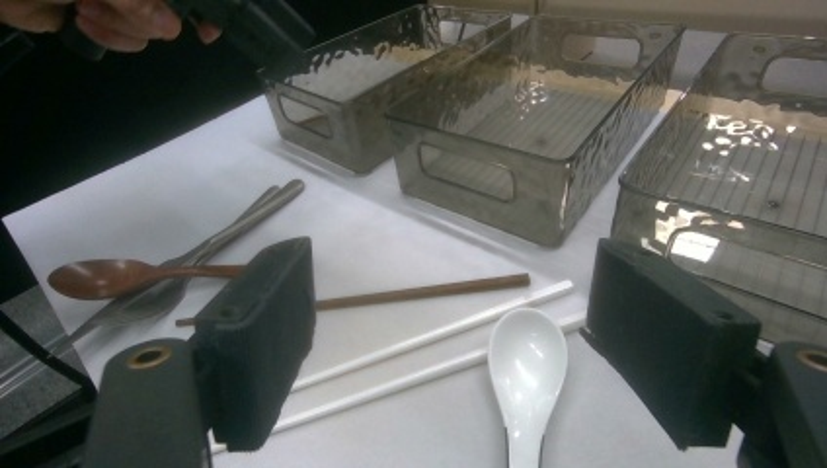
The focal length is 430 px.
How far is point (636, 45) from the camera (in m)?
0.428
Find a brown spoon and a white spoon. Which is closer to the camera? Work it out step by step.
Brown spoon: at (90, 277), depth ≈ 30.4 cm
White spoon: at (527, 346), depth ≈ 23.9 cm
Compare the depths: 23.9 < 30.4
Closer to the camera: white spoon
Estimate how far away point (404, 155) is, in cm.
34.5
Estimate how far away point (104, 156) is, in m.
0.757
